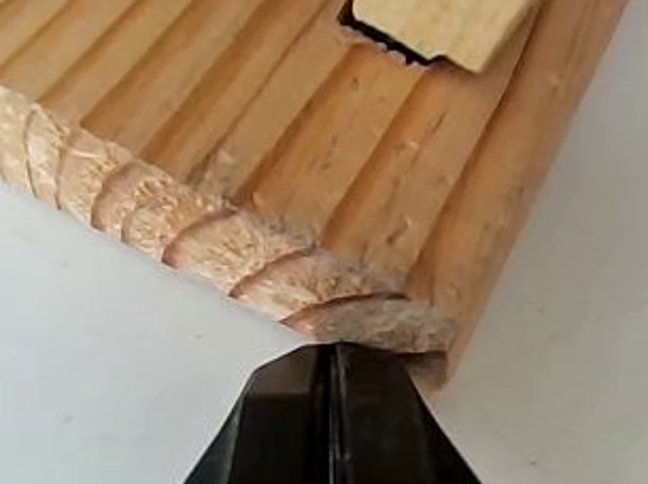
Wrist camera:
Measured from the camera, the closer of point (3, 90) and point (353, 476) is point (353, 476).
The real-world distance between point (49, 132) and point (540, 393) is approximately 8.4 cm.
The distance from the camera to point (540, 393) is 10.0 cm.
Relative to the camera, point (49, 132) sits at a depth of 9.6 cm.
Point (455, 325) has a depth from the camera of 8.7 cm.
The camera depth at point (28, 476) is 9.7 cm.
Relative to the camera, point (122, 158) sits at a depth of 9.1 cm.
